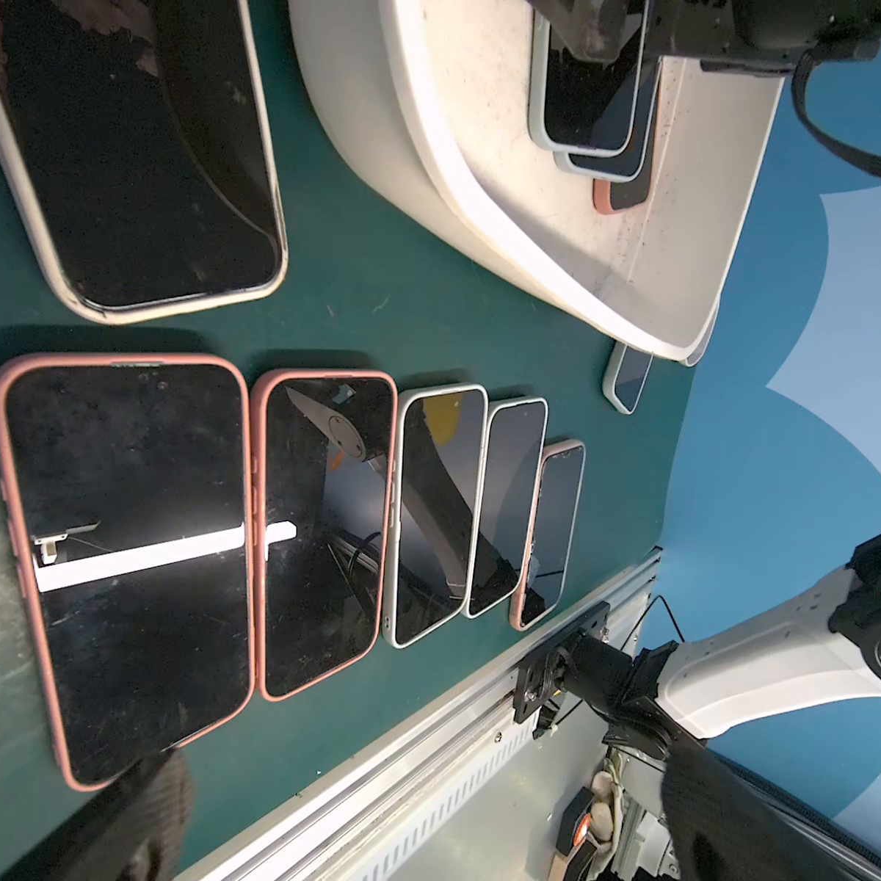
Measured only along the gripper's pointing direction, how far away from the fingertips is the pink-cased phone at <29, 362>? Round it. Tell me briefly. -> 3 inches.
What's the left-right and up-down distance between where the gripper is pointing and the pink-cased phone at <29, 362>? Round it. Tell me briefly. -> 4 inches left and 2 inches up, then it's aligned.
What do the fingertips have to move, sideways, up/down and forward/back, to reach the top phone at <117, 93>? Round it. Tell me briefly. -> It needs 3 inches left, 5 inches up and 4 inches forward.
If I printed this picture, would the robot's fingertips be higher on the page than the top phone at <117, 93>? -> No.
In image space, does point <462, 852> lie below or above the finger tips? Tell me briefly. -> Point <462, 852> appears below the finger tips in the shot.
